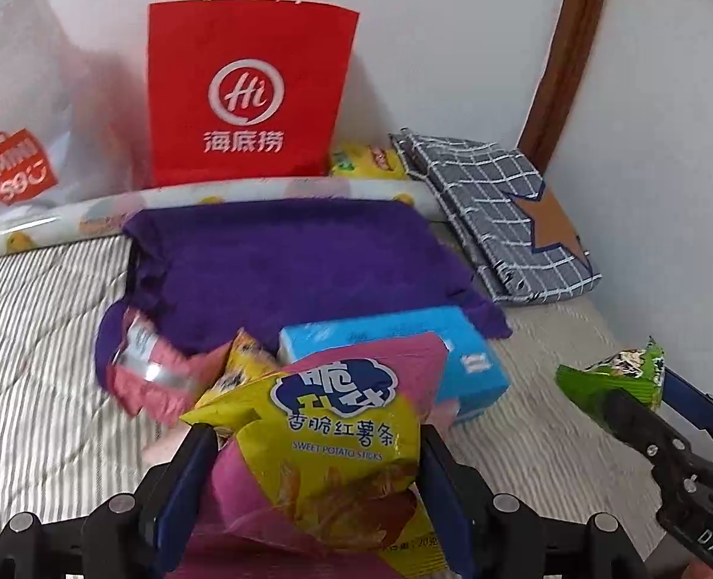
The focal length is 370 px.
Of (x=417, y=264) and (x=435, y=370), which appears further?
(x=417, y=264)

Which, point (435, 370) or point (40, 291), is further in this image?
point (40, 291)

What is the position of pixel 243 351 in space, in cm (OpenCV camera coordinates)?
(-7.1, 3.9, 22.2)

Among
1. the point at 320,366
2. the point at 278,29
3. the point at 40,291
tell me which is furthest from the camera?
the point at 278,29

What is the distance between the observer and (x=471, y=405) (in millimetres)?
249

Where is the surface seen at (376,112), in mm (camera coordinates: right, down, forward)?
(40, -294, 560)

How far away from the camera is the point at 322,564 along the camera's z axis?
0.299ft

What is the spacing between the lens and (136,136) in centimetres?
40.3

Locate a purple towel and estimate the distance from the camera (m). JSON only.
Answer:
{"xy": [296, 262], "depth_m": 0.385}

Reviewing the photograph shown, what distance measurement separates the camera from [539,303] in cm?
43.7

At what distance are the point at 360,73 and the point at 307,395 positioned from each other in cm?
54.5

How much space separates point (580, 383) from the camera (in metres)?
0.162

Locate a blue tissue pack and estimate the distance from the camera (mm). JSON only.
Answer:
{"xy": [476, 352], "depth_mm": 266}

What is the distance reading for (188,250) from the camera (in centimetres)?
36.2

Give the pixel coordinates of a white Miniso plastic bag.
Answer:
(14, 124)

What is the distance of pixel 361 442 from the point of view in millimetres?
91

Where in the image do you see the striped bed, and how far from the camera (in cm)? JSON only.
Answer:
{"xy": [8, 400], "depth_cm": 19.0}

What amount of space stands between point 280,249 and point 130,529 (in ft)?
1.164

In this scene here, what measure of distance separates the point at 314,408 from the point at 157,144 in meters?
0.412

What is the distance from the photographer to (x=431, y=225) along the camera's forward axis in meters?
0.527

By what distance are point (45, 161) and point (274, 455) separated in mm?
421

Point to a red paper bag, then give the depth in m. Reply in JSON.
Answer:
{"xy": [248, 94], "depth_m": 0.371}

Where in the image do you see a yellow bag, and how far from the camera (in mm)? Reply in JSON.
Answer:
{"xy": [242, 364], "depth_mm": 209}
